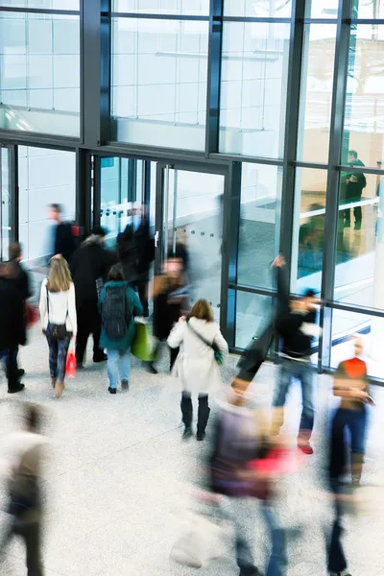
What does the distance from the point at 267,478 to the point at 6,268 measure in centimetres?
523

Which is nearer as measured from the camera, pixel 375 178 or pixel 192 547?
pixel 192 547

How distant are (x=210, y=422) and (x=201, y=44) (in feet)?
17.0

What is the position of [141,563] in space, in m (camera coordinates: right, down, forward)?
(-0.40, 2.18, 7.34)

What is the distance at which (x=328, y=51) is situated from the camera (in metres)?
11.3

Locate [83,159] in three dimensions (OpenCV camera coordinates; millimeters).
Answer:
(-1619, -1905, 13758)

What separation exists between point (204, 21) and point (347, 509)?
7301 mm

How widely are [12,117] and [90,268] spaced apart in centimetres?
399

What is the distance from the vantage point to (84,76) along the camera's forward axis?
13.4 m

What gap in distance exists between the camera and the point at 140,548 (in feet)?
24.8

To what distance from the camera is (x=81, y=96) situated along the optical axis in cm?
1352

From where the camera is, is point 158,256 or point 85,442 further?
point 158,256

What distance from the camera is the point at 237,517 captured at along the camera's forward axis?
786cm

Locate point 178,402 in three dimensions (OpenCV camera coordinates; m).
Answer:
(-0.16, 1.34, 10.81)

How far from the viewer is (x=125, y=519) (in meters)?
8.06

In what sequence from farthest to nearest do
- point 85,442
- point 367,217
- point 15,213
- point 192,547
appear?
point 15,213, point 367,217, point 85,442, point 192,547

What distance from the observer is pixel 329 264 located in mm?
11672

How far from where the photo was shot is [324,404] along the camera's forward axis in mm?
10883

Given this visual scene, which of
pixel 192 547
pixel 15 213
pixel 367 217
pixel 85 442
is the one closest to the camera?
pixel 192 547

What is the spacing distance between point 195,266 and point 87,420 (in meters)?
3.37

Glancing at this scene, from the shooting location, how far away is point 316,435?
9.96 meters

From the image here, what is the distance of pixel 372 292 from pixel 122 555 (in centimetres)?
543

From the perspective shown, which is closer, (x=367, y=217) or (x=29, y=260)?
(x=367, y=217)
